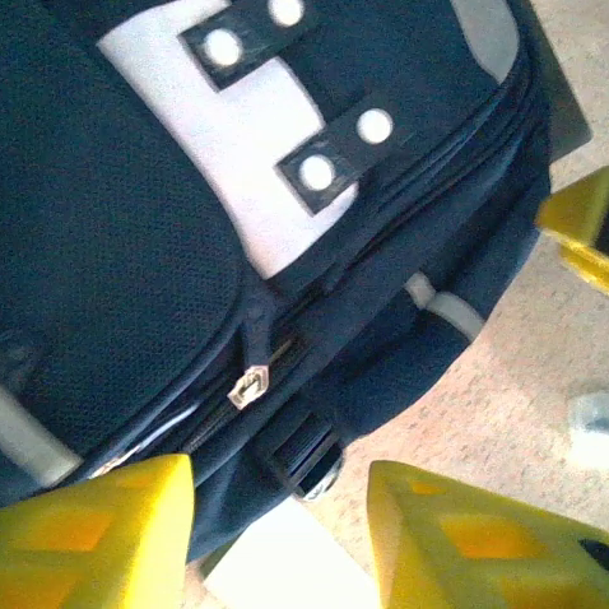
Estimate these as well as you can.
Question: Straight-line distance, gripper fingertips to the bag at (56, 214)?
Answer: Measured from the fingertips, the bag at (56, 214) is 0.113 m away.

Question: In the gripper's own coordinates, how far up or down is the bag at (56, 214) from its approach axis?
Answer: The TCP, moving up or down in the tool frame to center on the bag at (56, 214), needs to go 0.026 m up.

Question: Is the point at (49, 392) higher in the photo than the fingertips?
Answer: Yes.

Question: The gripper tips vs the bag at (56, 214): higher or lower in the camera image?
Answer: The gripper tips are lower in the camera image.

